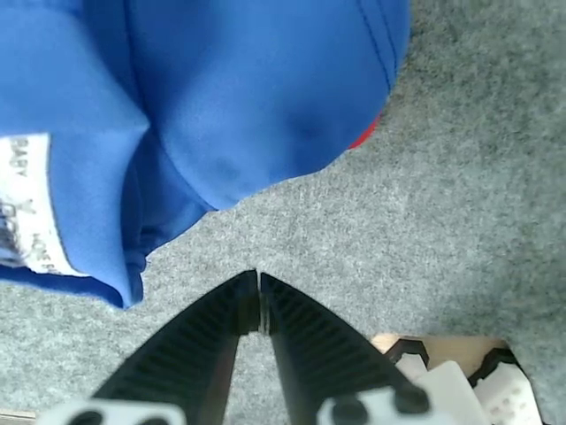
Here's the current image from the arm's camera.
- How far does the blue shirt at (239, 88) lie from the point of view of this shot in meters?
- Estimated at 0.121 metres.
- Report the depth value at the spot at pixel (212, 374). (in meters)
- Close to 0.088 metres.
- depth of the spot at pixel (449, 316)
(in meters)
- 0.218 metres or so.
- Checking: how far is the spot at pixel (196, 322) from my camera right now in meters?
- It's 0.106 metres away.
